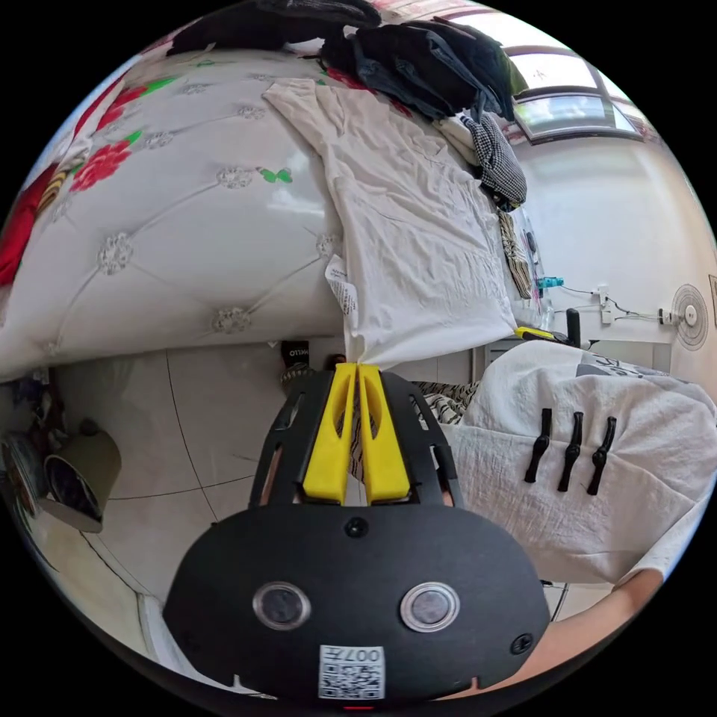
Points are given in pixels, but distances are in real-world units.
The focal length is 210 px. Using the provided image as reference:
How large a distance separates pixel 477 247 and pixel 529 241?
157.5 cm

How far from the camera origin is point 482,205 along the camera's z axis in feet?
1.44

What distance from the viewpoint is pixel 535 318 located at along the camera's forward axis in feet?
3.26

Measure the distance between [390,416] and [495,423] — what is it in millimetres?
168

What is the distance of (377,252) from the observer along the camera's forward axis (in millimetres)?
203

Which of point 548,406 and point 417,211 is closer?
point 548,406

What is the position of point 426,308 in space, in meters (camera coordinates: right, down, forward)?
(0.082, -0.072, 0.251)

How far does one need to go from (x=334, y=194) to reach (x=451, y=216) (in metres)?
0.27

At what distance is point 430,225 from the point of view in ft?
0.90

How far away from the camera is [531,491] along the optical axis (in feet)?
0.45

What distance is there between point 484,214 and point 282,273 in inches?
24.19

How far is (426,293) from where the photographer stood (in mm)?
251

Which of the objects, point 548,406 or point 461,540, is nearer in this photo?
point 461,540

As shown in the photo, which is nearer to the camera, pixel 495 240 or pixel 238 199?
pixel 238 199

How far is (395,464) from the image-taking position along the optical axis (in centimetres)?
6.9

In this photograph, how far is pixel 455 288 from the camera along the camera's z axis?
0.988 ft

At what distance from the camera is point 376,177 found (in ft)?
0.68

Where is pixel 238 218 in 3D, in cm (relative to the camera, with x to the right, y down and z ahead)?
(-9.5, -11.5, 12.5)

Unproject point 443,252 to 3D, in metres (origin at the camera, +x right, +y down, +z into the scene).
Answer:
(0.129, -0.178, 0.287)

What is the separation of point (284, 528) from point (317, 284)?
0.573ft

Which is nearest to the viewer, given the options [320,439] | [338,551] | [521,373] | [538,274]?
[338,551]

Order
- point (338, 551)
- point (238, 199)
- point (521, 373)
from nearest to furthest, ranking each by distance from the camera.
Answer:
1. point (338, 551)
2. point (238, 199)
3. point (521, 373)

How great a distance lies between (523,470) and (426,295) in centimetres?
22.4
